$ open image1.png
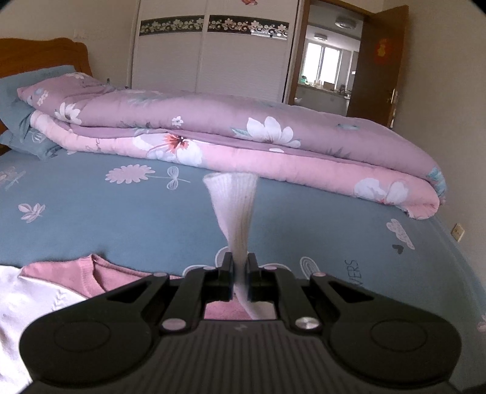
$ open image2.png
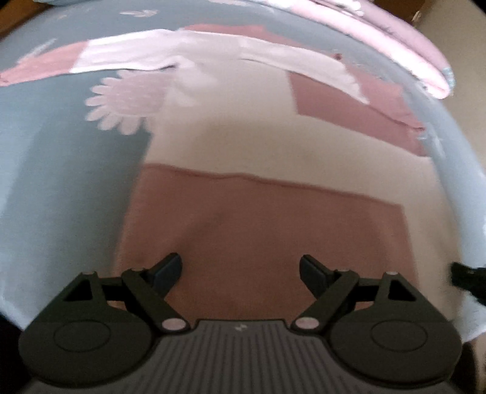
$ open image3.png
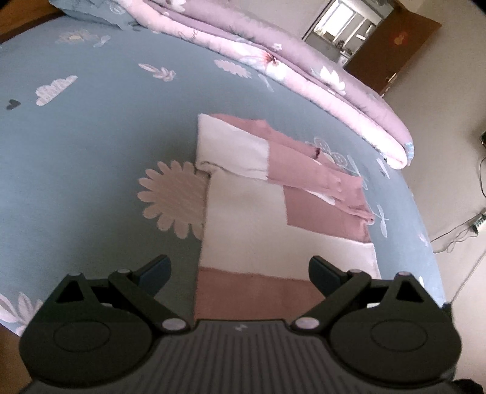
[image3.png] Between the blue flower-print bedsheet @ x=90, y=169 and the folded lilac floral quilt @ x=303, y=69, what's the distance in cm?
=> roughly 84.2 cm
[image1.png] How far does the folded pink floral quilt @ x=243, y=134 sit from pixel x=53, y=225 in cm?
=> roughly 53.4 cm
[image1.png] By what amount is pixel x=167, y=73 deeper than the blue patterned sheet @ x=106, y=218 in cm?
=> roughly 148.7 cm
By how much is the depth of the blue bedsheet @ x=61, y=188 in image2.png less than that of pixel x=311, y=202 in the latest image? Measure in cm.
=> 30.2 cm
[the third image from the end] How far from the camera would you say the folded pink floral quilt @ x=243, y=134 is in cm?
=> roughly 60.3 cm
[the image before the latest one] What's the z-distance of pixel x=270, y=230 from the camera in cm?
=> roughly 18.1 cm
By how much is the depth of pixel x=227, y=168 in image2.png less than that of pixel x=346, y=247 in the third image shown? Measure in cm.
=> 24.0 cm
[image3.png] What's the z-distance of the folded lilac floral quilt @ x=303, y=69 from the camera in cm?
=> roughly 77.0 cm
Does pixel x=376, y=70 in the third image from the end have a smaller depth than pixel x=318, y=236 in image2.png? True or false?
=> false
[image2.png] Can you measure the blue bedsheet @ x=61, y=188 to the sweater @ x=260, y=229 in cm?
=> roughly 17.7 cm
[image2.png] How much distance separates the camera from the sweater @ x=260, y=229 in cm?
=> roughly 17.9 cm
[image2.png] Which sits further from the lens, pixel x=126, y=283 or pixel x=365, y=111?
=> pixel x=365, y=111
